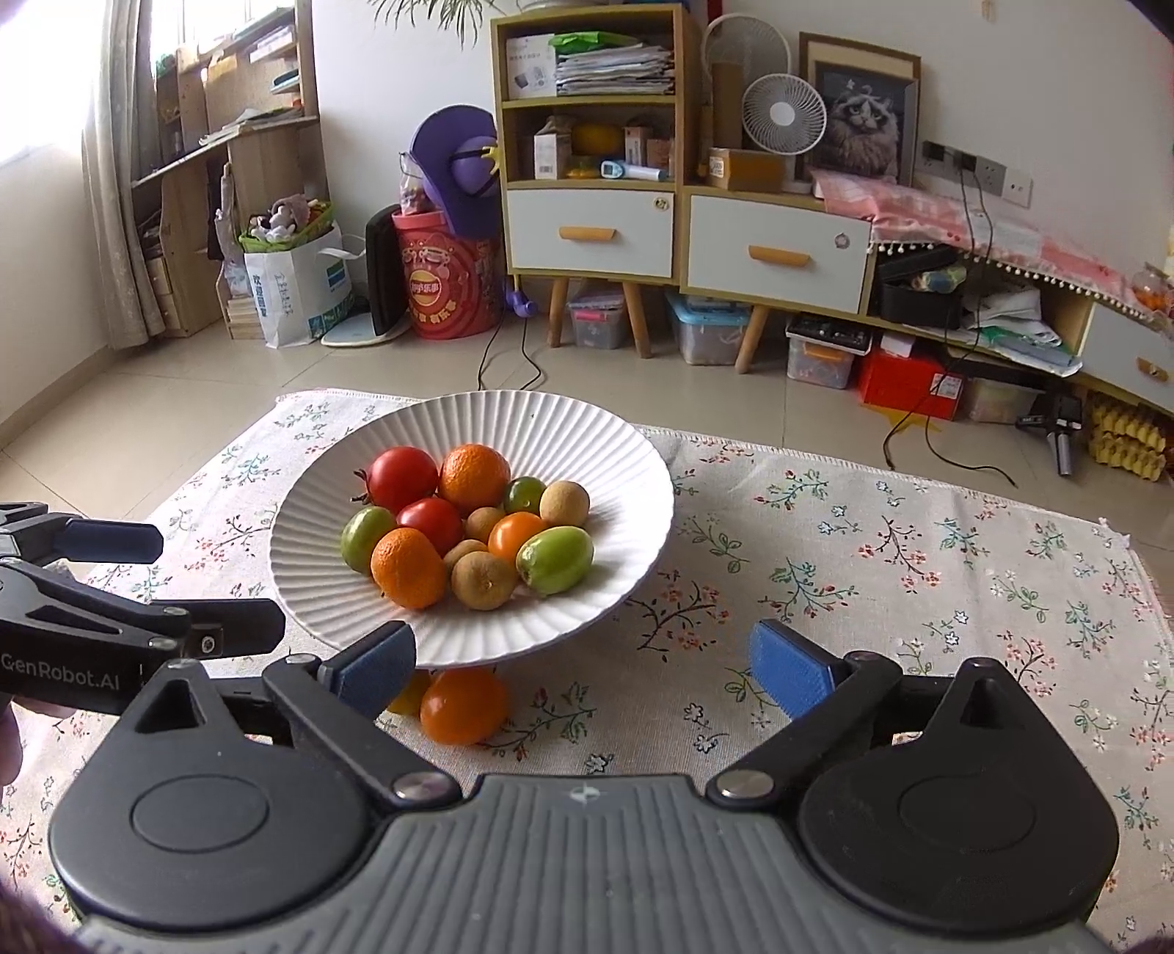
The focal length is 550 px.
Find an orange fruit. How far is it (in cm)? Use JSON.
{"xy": [409, 571], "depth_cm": 21.9}
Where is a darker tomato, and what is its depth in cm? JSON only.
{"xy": [430, 514], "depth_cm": 25.9}
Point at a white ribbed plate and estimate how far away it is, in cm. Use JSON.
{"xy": [548, 439], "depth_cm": 32.1}
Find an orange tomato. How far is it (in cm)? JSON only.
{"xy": [511, 531], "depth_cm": 24.7}
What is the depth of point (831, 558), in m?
0.276
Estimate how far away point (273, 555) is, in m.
0.231
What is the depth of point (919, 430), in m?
0.944
